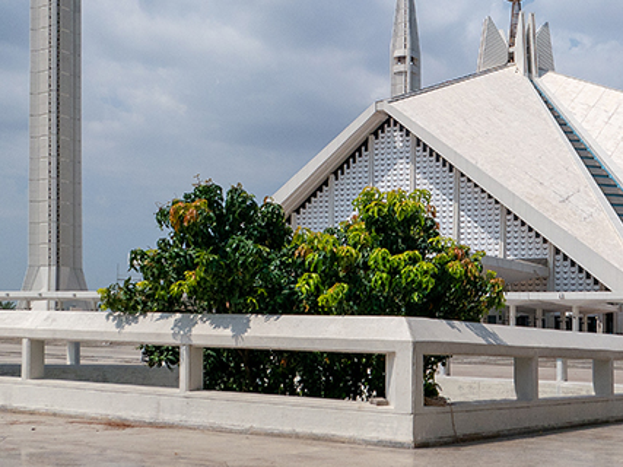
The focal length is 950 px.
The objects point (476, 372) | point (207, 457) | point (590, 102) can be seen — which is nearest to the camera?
point (207, 457)

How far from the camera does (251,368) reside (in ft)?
38.9

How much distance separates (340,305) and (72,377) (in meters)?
6.35

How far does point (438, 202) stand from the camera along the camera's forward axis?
41241 millimetres

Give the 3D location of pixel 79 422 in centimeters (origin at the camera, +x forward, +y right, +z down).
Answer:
(1088, -262, 214)

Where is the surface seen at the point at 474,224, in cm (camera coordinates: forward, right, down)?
(4004, 689, -40)

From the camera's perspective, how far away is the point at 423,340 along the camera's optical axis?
30.6 ft

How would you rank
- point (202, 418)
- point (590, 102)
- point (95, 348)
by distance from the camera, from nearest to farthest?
point (202, 418) < point (95, 348) < point (590, 102)

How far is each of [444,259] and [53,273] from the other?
1259 inches

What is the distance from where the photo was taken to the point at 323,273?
11416mm

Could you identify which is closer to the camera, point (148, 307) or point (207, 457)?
point (207, 457)

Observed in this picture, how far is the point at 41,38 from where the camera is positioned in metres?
40.4

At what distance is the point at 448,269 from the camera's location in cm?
1120

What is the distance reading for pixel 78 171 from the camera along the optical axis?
4184cm

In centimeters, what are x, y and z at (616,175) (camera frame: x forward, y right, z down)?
(4292, 1386, -262)

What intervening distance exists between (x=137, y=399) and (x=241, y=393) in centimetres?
129

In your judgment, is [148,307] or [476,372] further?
[476,372]

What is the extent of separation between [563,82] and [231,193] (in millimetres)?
45281

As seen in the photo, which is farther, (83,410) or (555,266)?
(555,266)

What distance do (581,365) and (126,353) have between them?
14347 millimetres

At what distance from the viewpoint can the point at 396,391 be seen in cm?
920

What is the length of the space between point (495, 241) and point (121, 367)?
25.8 metres

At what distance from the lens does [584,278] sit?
3697cm
